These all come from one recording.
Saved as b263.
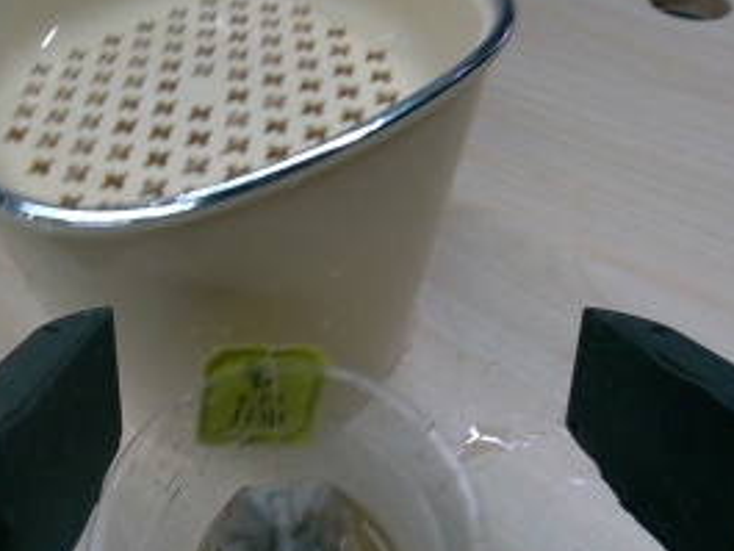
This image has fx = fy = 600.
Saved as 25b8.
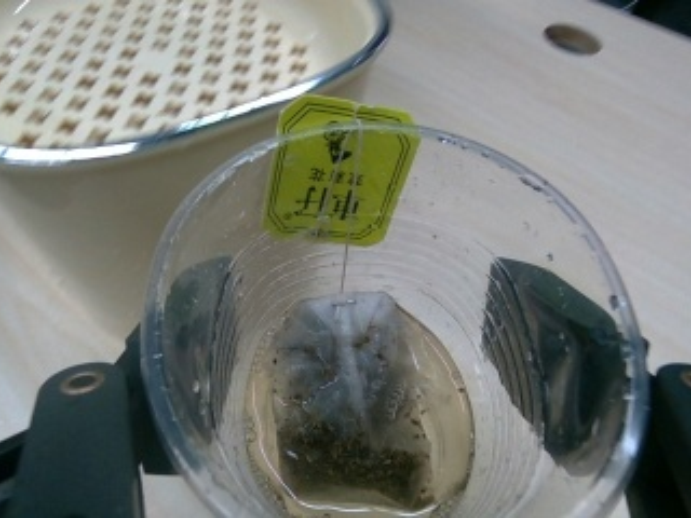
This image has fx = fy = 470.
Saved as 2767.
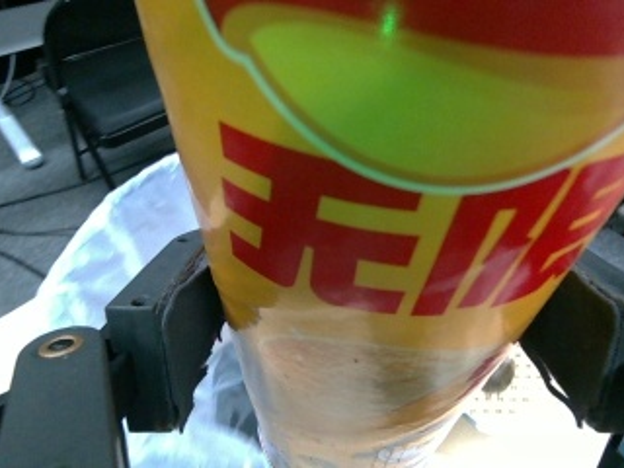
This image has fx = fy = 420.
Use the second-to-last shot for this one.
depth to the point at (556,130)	13.5 inches
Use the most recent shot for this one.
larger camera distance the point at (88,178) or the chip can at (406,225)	The point at (88,178)
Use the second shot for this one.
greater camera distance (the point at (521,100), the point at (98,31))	The point at (521,100)
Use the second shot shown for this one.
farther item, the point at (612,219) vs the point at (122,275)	The point at (612,219)
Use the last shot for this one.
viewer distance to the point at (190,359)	3.2 inches
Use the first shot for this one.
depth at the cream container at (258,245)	5.0 inches
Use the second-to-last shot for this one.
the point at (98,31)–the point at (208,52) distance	1.8 inches
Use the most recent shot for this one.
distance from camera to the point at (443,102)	1.5 inches
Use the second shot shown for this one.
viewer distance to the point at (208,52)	6.8 inches
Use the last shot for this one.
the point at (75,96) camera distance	49.2 inches
